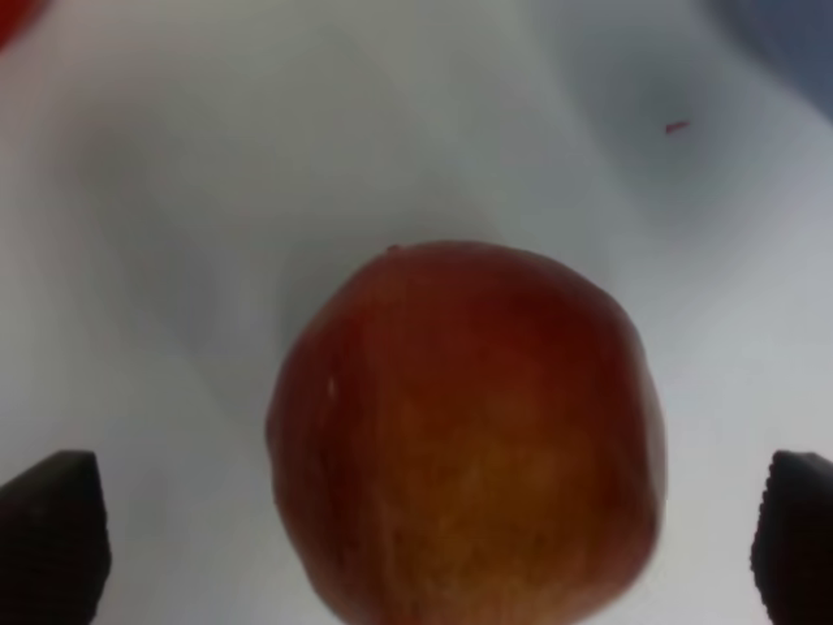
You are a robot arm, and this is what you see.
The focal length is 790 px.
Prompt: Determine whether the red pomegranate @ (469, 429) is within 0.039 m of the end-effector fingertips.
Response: Yes

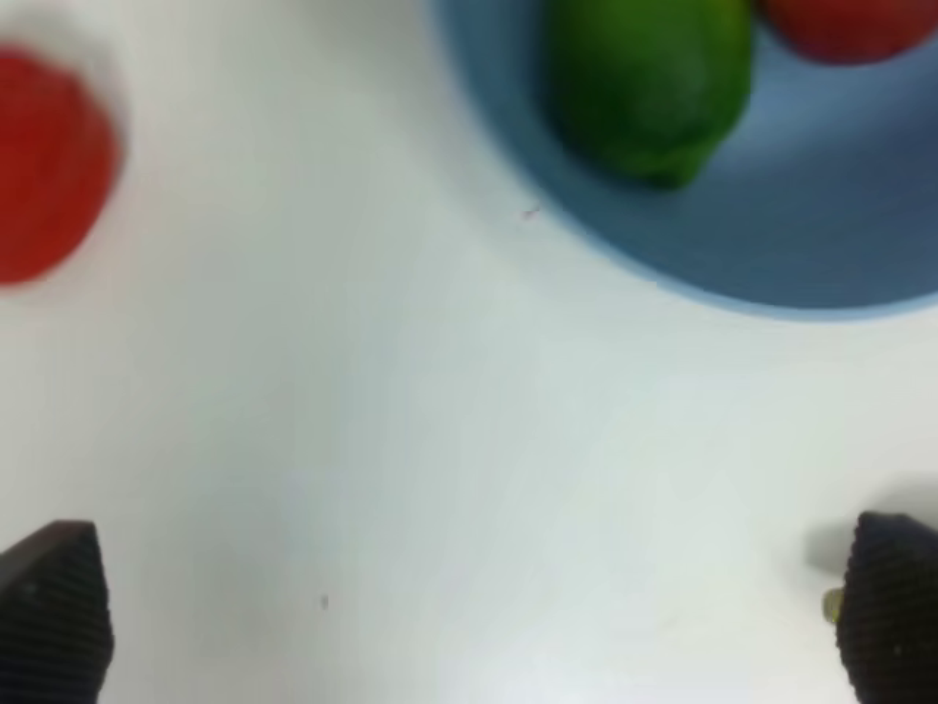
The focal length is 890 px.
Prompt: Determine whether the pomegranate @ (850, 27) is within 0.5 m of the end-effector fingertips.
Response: Yes

